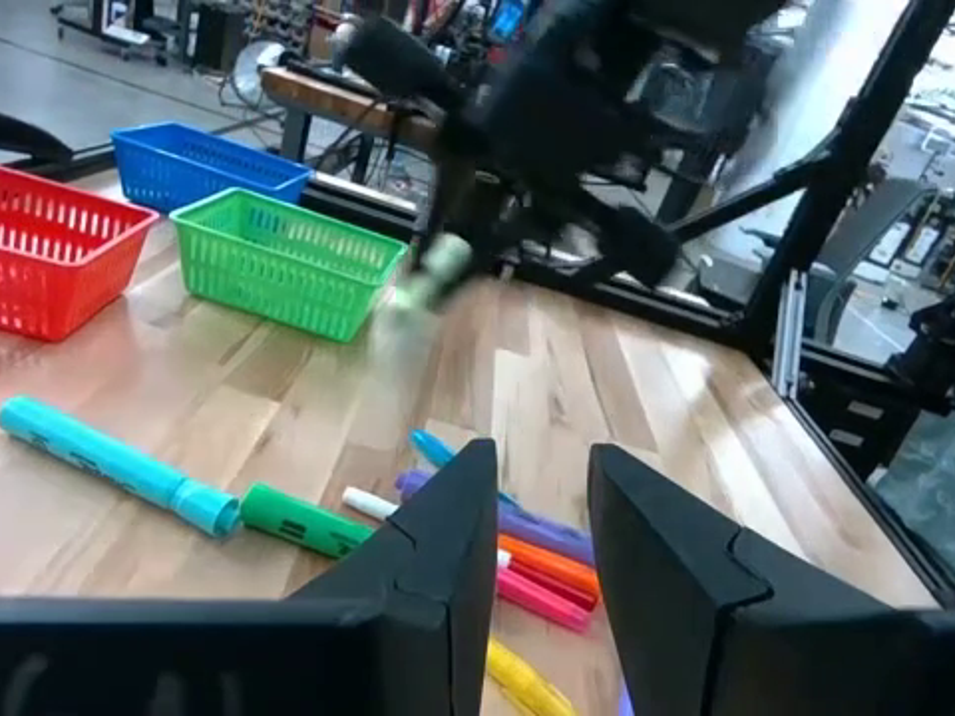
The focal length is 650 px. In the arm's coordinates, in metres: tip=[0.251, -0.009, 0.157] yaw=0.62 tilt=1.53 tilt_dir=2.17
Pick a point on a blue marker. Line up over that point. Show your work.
Blue marker: at (38, 424)
Going straight down, the gripper lands: below the image
Gap right in the image ~ -0.188 m
Gap up in the image ~ 0.171 m
Image right, in the arm's axes = (cos(yaw), sin(yaw)) = (cos(0.62), sin(0.62)) = (0.814, 0.581)
Image up, in the arm's axes = (-sin(yaw), cos(yaw)) = (-0.581, 0.814)
Move = gap right * image right + gap up * image up = -0.188 * (0.814, 0.581) + 0.171 * (-0.581, 0.814) = (-0.252, 0.030) m
Goal = tip + move = (0.251, -0.009) + (-0.252, 0.030) = (-0.001, 0.021) m
Length of the move = sqrt((-0.252)**2 + 0.030**2) = 0.254 m
Lined up before moving (within 0.02 m)? 0.254 >= 0.02, so no
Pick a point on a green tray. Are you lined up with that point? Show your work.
Green tray: at (281, 261)
Going straight down, the gripper lands: below the image
Gap right in the image ~ -0.139 m
Gap up in the image ~ 0.351 m
Image right, in the arm's axes = (cos(yaw), sin(yaw)) = (cos(0.62), sin(0.62)) = (0.814, 0.581)
Image up, in the arm's axes = (-sin(yaw), cos(yaw)) = (-0.581, 0.814)
Move = gap right * image right + gap up * image up = -0.139 * (0.814, 0.581) + 0.351 * (-0.581, 0.814) = (-0.317, 0.205) m
Goal = tip + move = (0.251, -0.009) + (-0.317, 0.205) = (-0.066, 0.196) m
Length of the move = sqrt((-0.317)**2 + 0.205**2) = 0.378 m
Lined up (within 0.02 m)? 0.378 >= 0.02, so no
